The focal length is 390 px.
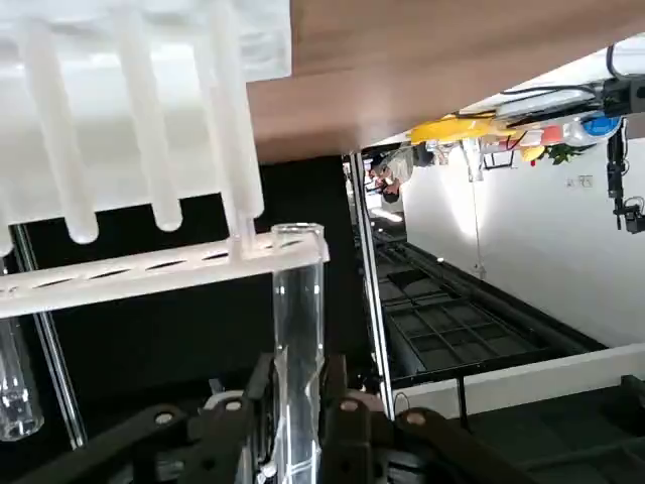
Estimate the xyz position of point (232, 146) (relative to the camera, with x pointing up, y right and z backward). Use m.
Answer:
(0.033, -0.030, -0.129)

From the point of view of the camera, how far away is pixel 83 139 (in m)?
0.16

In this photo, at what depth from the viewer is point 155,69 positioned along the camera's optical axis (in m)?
0.16

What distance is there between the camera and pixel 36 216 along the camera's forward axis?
0.17 metres

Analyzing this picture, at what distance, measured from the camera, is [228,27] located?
0.12 metres

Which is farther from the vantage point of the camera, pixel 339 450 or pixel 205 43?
pixel 205 43

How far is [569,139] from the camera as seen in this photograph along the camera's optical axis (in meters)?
0.90

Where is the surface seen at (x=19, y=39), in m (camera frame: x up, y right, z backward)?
(0.064, -0.095, -0.121)

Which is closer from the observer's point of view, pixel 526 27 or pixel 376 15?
pixel 376 15

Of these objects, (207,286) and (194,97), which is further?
(207,286)

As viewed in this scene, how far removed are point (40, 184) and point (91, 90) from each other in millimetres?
45

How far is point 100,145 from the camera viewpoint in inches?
6.53

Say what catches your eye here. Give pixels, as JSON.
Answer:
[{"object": "glass test tube", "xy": [299, 301]}]

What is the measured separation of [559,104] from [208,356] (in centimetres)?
130.4

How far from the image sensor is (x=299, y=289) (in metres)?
0.14

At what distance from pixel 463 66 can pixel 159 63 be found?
0.23m

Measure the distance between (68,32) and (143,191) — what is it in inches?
2.52

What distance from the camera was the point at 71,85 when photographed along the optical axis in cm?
15.8
